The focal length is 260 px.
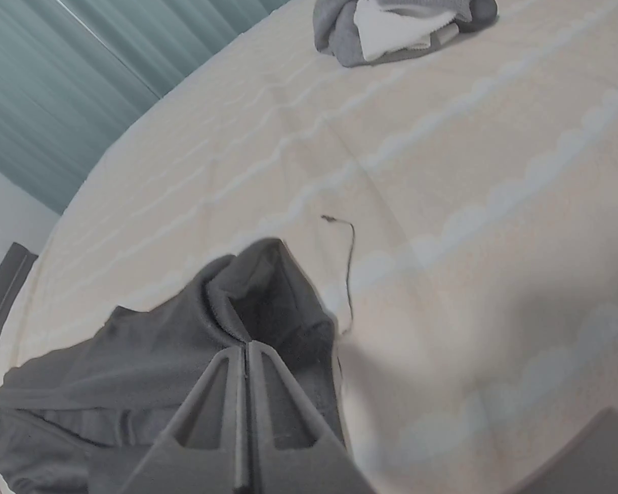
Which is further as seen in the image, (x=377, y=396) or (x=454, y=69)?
(x=454, y=69)

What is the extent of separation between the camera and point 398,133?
17.7 centimetres

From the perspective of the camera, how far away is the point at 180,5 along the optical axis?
86.1 cm

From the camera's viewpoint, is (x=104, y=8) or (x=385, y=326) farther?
(x=104, y=8)

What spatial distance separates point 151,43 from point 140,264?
1.444 meters

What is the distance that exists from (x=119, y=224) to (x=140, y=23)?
1334 millimetres

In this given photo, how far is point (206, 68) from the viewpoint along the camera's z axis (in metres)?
0.781

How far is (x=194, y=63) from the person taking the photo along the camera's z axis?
1107 mm

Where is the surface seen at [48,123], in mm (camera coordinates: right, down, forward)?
(-1762, -833, 1095)

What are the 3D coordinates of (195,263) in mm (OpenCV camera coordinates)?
(-94, 15, 206)

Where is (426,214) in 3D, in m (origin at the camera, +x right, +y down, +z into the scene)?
(0.064, -0.016, 0.141)

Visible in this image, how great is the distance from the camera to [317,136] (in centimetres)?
21.5

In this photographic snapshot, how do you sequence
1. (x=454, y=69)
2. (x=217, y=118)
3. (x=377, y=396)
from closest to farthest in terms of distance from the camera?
(x=377, y=396) → (x=454, y=69) → (x=217, y=118)

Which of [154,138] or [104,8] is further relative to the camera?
[104,8]

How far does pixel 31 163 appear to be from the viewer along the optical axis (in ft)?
4.157

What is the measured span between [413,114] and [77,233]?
75.2 cm

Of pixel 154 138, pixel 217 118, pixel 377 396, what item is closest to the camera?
pixel 377 396

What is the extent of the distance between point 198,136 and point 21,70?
1.857 m

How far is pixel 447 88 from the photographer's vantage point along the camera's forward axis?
176mm

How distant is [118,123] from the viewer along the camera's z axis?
4.133 feet

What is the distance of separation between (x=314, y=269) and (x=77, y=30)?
1.809 meters

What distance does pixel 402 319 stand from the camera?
4.71 inches

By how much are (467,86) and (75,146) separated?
2181mm
